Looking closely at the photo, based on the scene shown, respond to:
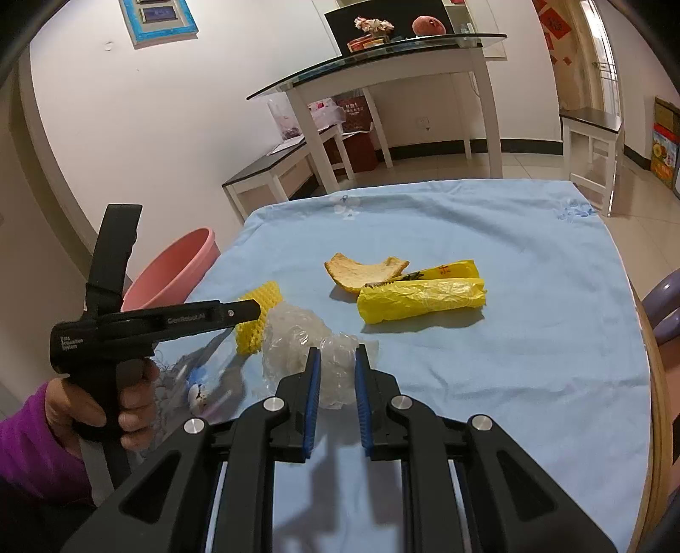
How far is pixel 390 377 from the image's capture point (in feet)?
0.303

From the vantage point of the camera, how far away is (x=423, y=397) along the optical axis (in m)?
0.140

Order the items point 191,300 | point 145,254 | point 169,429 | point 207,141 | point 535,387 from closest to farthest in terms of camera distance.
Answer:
point 535,387 → point 169,429 → point 191,300 → point 145,254 → point 207,141

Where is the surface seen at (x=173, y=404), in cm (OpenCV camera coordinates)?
(-16.2, 11.3, 20.1)

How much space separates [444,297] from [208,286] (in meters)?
0.294

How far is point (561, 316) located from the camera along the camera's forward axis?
13.4cm

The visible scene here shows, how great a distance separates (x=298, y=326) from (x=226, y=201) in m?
1.245

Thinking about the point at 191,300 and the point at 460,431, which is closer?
the point at 460,431

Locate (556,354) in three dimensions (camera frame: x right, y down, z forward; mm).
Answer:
(138, 41, 119)

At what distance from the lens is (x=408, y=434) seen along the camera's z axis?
64mm

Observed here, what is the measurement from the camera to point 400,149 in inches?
69.21

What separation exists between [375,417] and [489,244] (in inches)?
8.13

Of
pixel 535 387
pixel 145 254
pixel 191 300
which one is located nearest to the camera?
pixel 535 387

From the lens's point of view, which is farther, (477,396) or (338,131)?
(338,131)

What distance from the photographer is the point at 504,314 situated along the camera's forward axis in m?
0.158

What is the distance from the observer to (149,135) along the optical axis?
72.4 centimetres

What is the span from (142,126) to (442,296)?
3.957 ft

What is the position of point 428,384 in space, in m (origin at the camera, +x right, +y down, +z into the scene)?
(0.055, 0.058, 0.145)

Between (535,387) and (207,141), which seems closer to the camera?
(535,387)

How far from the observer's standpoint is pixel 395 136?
5.612 feet

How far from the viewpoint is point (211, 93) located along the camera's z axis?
0.955 meters

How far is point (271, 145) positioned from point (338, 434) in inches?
66.30

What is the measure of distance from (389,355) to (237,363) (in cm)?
13.5
